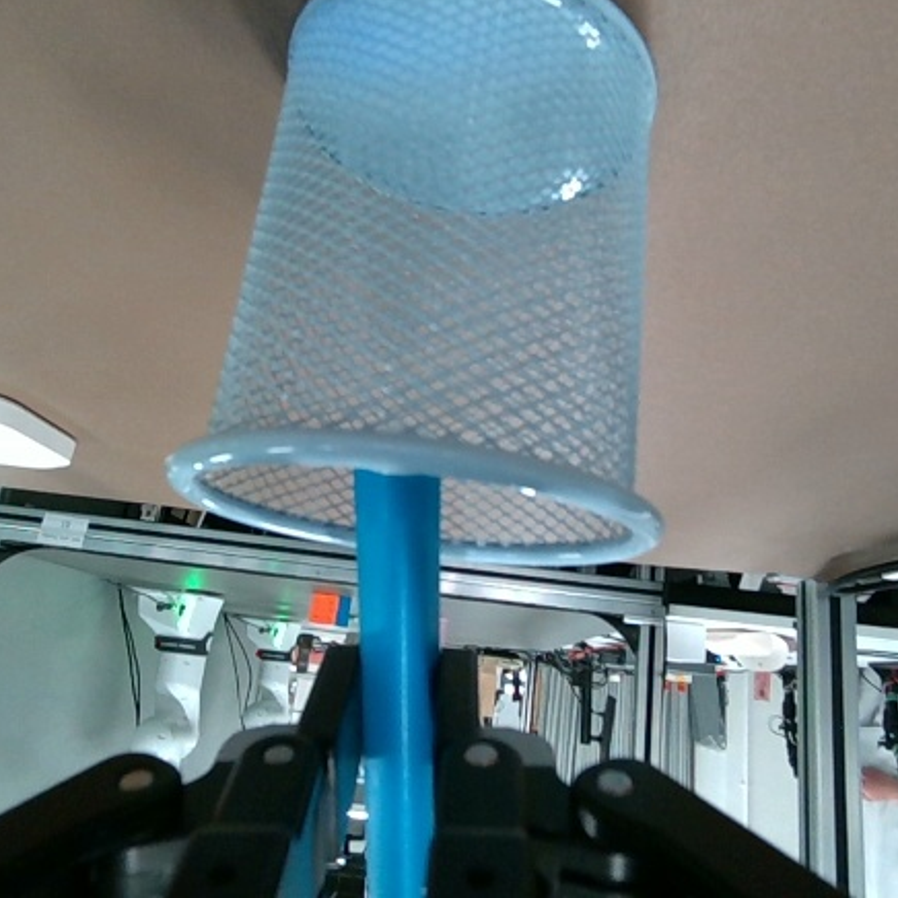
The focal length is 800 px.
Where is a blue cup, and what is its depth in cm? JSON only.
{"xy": [450, 250], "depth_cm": 12.1}
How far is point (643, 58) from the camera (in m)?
0.153
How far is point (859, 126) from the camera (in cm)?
16.9
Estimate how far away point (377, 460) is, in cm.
11.0
